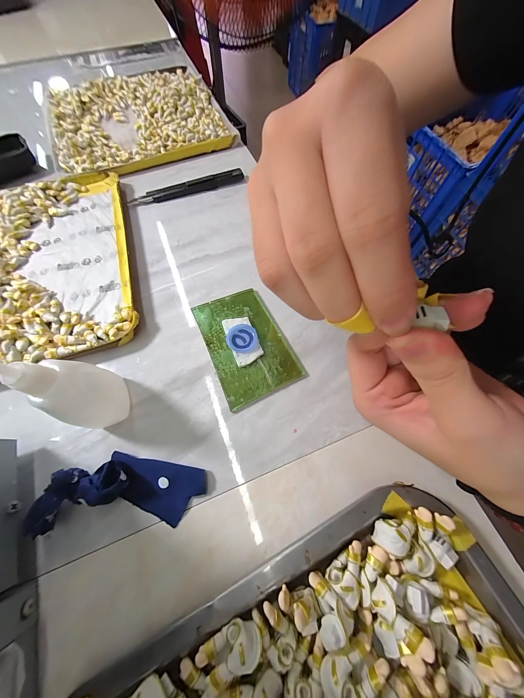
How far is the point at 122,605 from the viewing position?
0.467 ft

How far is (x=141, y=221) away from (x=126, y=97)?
0.268 m

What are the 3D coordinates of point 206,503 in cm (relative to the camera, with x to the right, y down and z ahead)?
(-3.9, 11.1, 16.4)

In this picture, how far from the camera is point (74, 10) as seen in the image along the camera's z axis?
0.546 metres

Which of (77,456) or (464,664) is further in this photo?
(77,456)

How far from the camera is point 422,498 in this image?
15.1 centimetres

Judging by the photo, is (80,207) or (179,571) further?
(80,207)

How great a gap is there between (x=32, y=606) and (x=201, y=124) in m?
0.520

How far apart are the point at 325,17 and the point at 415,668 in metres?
2.498

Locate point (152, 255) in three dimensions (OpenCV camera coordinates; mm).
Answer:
(-121, -103, 254)

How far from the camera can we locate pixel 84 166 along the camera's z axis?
11.18 inches

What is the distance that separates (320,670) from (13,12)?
1107 mm

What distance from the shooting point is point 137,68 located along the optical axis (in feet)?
1.403

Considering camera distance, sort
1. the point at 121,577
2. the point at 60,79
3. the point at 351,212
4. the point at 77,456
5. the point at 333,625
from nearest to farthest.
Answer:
the point at 351,212
the point at 333,625
the point at 121,577
the point at 77,456
the point at 60,79

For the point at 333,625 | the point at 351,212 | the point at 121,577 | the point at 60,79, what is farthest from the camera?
the point at 60,79

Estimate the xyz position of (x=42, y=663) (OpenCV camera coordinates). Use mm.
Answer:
(-127, 181, 133)

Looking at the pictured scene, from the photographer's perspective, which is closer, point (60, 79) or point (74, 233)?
point (74, 233)

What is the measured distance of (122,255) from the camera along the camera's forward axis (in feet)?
0.812

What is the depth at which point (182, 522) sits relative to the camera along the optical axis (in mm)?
160

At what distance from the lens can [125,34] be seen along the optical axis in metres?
0.597

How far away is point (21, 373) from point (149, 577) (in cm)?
14.6

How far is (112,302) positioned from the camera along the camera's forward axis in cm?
22.7

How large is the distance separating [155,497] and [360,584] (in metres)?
0.141
